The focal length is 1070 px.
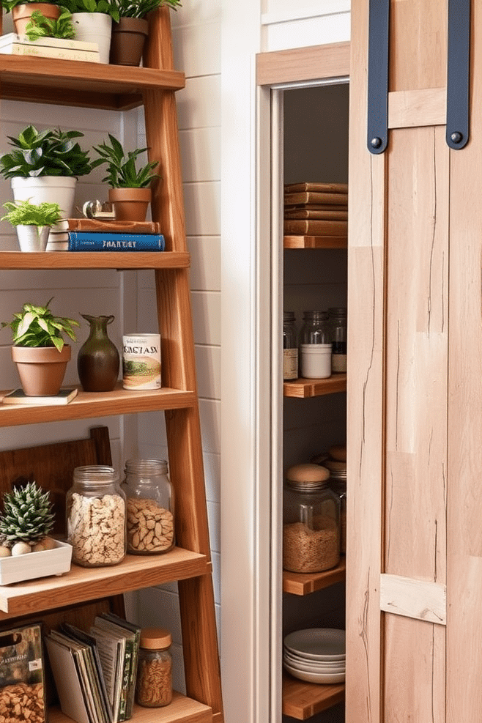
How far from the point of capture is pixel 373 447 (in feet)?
7.44

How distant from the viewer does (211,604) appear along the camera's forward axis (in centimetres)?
245

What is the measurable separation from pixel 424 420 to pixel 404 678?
1.79 ft

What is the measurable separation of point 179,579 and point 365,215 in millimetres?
896

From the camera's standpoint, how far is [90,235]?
7.32 ft

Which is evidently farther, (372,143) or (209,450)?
(209,450)

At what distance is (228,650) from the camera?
8.41ft

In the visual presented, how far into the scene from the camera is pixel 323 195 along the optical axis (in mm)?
2605

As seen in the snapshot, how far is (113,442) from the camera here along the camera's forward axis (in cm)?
274

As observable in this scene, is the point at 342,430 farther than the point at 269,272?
Yes

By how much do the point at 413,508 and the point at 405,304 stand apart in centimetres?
42

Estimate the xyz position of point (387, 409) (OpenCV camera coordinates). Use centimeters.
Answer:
(31, 10, 225)

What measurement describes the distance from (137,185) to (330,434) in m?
0.95

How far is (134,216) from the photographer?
2.37 meters

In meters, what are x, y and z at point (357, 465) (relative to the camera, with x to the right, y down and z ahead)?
(0.25, 0.22, 2.30)

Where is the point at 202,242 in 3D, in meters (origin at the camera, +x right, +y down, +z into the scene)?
(-0.09, -0.29, 2.57)

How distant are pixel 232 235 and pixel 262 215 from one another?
88mm

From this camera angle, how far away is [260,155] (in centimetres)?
243

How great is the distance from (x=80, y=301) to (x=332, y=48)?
2.83ft

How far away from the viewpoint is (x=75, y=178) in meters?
2.28

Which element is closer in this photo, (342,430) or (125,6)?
(125,6)
